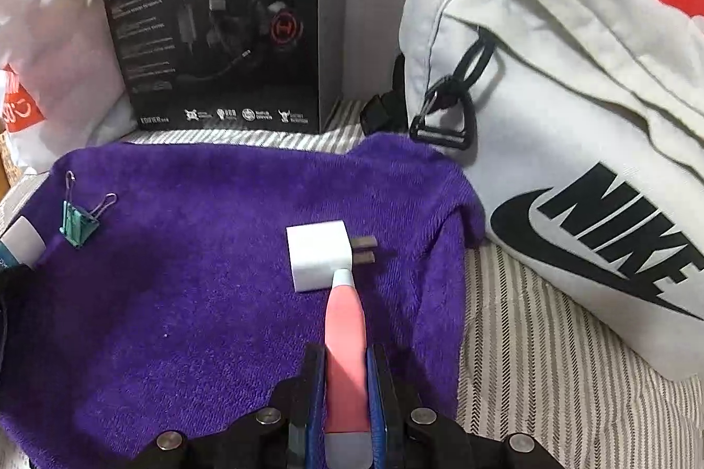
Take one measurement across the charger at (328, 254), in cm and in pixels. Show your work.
Real span ≈ 4.1 cm
Edge pixels: (289, 260), (370, 249)
Span in pixels = √((370 − 289)² + (260 − 249)²) = 82 px
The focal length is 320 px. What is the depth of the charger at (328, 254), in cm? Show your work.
Distance = focal length × real span / span in pixels = 320 × 4.1 / 82 = 16.0 cm
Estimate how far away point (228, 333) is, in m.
0.148
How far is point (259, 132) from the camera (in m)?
0.264
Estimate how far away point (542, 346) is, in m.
0.151
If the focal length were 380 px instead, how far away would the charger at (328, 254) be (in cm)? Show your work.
Distance = focal length × real span / span in pixels = 380 × 4.1 / 82 = 19.0 cm
